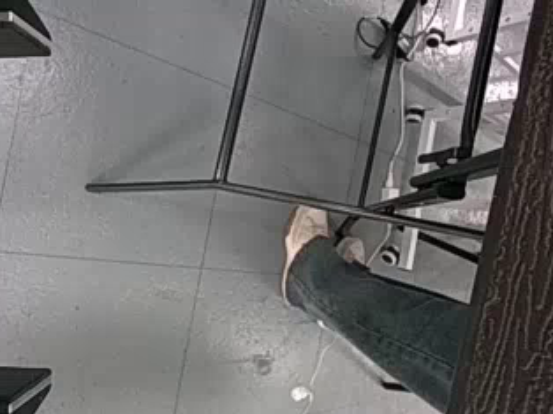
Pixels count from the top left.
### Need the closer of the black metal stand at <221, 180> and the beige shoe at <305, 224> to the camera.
black metal stand

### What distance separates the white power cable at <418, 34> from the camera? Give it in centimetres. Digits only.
118.8

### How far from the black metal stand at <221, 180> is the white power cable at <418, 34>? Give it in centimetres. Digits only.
95.7

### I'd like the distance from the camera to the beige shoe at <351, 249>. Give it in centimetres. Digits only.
105.0

